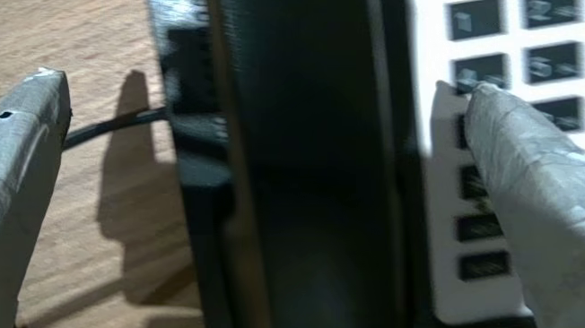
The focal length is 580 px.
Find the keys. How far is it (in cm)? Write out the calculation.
Location: (545, 7)
Endpoints: (525, 11), (576, 3)
Span in the image = sqrt((576 - 525)^2 + (11 - 3)^2) = 52 px
Real span ≈ 1.3 cm
Distance = focal length * real span / span in the image = 580 * 1.3 / 52 = 14.5 cm
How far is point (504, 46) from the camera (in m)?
0.154
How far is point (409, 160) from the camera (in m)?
0.161
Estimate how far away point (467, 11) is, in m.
0.152
